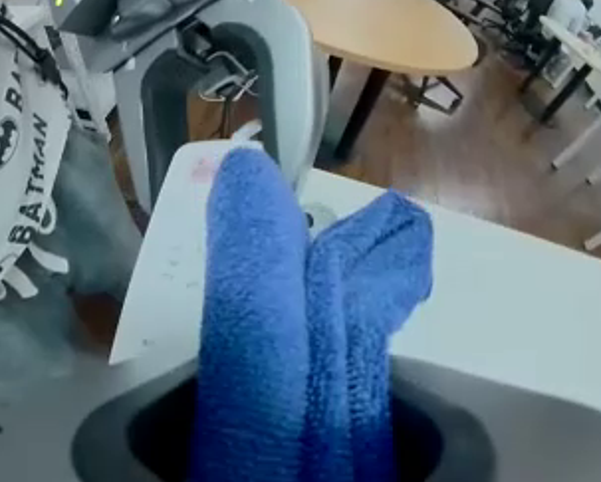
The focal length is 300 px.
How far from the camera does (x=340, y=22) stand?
68.8 cm

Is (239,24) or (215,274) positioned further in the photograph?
(239,24)

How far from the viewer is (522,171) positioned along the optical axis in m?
1.778

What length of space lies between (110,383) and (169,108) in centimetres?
13.5

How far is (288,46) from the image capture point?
0.108 metres

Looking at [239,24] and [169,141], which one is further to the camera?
[169,141]

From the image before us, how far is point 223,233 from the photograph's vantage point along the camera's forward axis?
8.4 cm

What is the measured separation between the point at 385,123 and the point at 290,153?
1.788 metres

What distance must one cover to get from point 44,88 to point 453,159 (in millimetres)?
1919

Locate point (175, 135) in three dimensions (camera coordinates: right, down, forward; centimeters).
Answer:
(-6.9, -5.6, 14.8)

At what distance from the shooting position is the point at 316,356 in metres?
0.074

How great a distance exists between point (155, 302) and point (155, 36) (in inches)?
4.97

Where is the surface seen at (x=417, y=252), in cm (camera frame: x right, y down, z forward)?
(3.9, 0.5, 9.7)

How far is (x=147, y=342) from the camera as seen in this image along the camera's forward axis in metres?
0.113

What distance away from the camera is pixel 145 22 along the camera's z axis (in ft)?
0.362

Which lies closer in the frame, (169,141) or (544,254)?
(169,141)

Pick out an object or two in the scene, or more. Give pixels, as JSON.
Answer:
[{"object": "cloth", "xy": [292, 363]}, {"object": "strip", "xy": [254, 344]}]

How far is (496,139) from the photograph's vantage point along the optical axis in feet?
6.138
